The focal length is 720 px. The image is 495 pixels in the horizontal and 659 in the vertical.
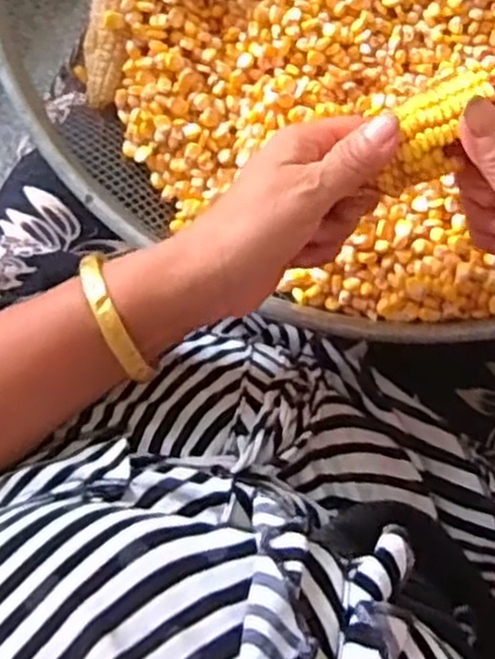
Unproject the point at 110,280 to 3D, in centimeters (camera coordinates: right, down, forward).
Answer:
(-5.6, -2.4, 31.7)

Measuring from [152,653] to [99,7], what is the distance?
0.340 metres

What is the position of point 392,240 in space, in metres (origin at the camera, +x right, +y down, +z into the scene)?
(0.081, -0.051, 0.398)

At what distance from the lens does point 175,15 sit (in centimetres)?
42.7

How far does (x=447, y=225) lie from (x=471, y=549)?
0.169m

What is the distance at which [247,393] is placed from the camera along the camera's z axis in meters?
0.362

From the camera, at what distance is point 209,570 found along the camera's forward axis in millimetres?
260

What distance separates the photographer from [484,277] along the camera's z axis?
1.275ft

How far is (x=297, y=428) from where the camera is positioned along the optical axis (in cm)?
35.6

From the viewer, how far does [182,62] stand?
1.382ft

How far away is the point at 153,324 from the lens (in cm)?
32.4

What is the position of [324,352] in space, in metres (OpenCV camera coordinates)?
(0.045, 0.010, 0.427)

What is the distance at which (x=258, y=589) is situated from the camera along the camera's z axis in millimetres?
251

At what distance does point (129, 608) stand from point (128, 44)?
1.005 feet

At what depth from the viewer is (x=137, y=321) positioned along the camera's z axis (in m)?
0.319
